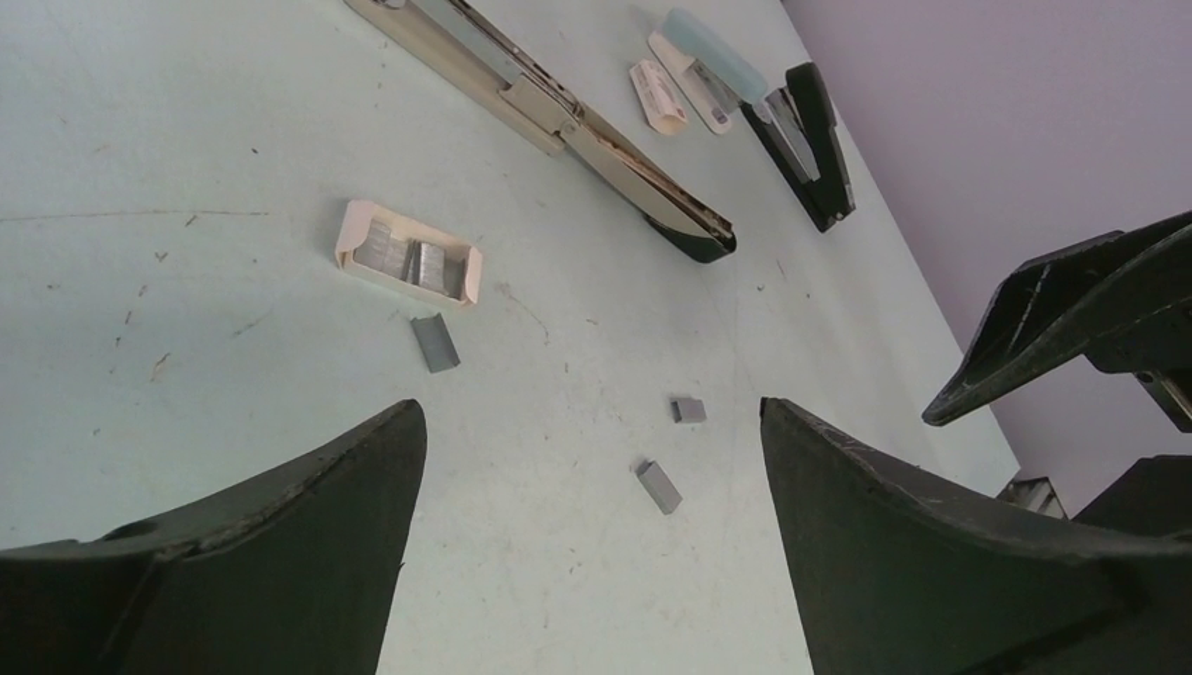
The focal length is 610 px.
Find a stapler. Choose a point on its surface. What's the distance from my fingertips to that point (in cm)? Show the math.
Where the fingertips would meet: at (592, 412), depth ≈ 14.9 cm
Stapler: at (440, 28), depth ≈ 33.7 cm
Forward = object depth - fingertip depth = 33.7 - 14.9 = 18.8 cm
Right of the fingertips ≈ -8.8 cm
Down from the fingertips ≈ -19.2 cm
Distance = sqrt(forward^2 + right^2 + down^2) = sqrt(18.8^2 + (-8.8)^2 + (-19.2)^2) = 28.3 cm
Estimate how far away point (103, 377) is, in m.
0.195
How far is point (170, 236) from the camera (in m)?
0.224
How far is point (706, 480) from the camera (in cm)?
35.2
